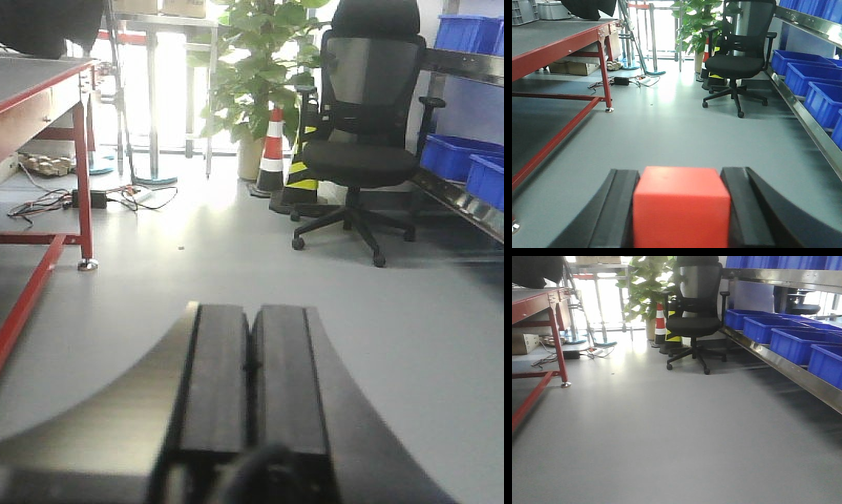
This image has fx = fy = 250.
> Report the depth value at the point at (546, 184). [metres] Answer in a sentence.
In this image, the depth of the point at (546, 184) is roughly 1.5 m.
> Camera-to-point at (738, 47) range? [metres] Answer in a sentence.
In camera coordinates, the point at (738, 47) has a depth of 2.7 m.
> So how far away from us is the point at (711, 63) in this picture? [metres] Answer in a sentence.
The point at (711, 63) appears at a camera distance of 2.5 m.
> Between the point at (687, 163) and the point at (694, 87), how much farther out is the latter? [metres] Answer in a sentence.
How much farther the point at (694, 87) is than the point at (687, 163) from the camera: 1.5 m.
